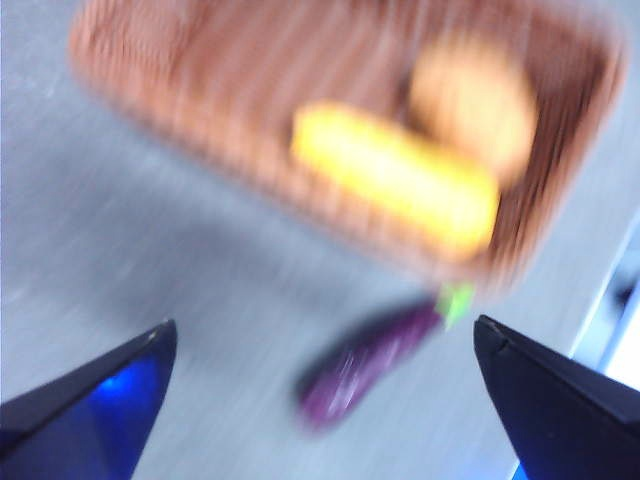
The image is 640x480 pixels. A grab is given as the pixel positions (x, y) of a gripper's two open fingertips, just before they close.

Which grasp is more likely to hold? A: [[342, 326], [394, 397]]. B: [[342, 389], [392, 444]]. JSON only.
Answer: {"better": "A", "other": "finger_hits_object"}

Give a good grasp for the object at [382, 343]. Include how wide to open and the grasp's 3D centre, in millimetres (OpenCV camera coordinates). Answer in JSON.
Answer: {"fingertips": [[349, 330], [395, 383]], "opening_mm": 55, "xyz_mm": [36, 94, 367]}

